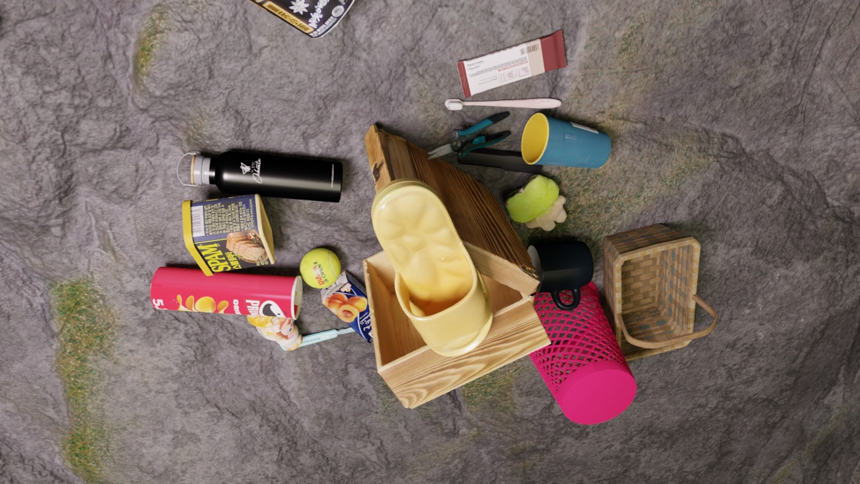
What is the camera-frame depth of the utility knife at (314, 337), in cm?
111.7
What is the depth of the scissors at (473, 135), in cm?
93.0
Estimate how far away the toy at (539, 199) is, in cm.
102.1
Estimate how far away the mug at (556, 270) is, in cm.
106.4
